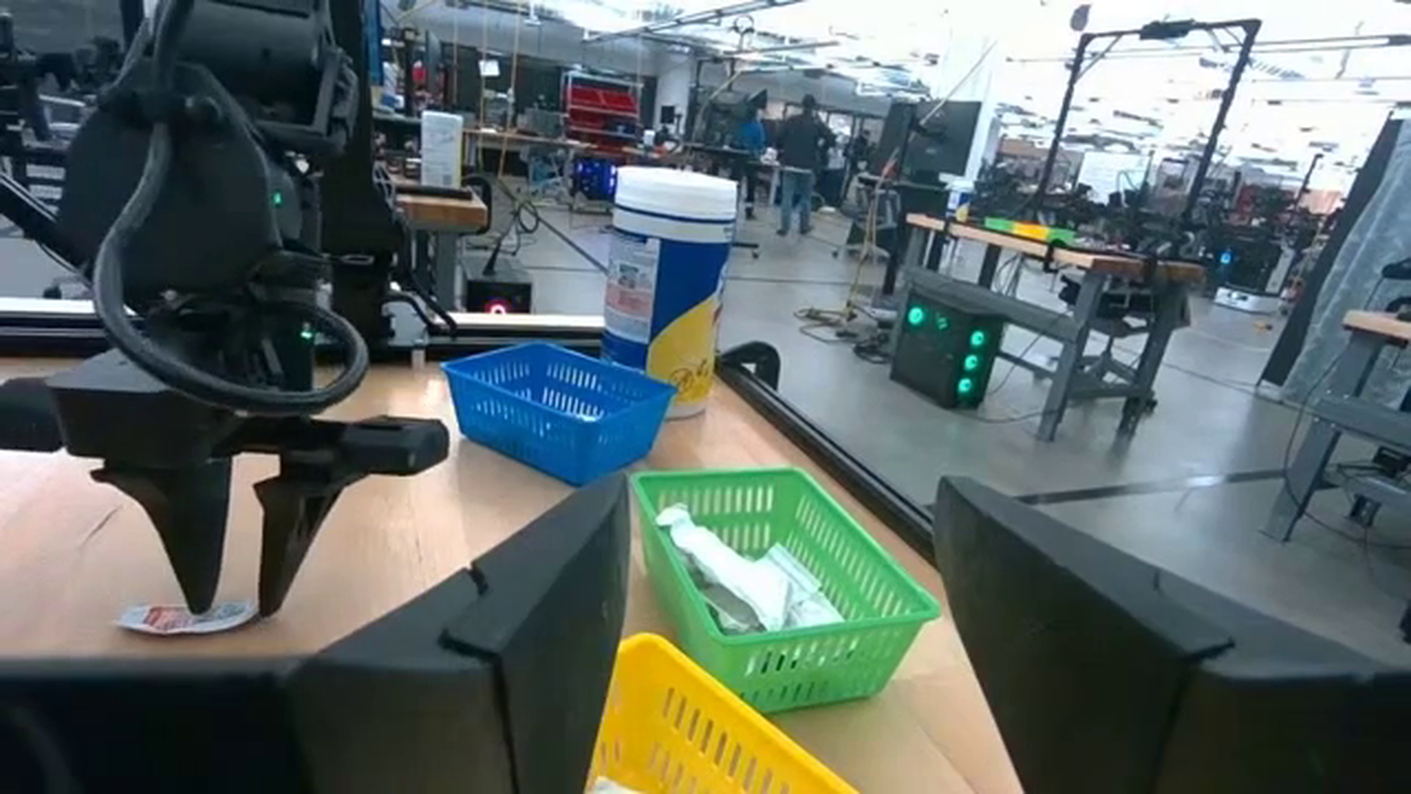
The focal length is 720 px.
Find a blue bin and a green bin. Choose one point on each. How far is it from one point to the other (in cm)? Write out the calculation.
Blue bin: pixel (545, 426), depth ~ 52.1 cm
Green bin: pixel (790, 669), depth ~ 33.6 cm
Gap in the image plane ~ 18.9 cm
Depth gap = 52.1 - 33.6 = 18.5 cm
Straight-line distance = sqrt(gap in the image plane**2 + depth gap**2) = sqrt(18.9**2 + 18.5**2) = 26.4 cm
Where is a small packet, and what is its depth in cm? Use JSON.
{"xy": [164, 620], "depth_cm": 34.3}
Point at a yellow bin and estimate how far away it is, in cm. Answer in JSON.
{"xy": [688, 739], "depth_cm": 26.9}
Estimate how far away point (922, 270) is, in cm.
316.3
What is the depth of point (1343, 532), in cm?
245.9
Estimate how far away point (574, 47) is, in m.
3.858
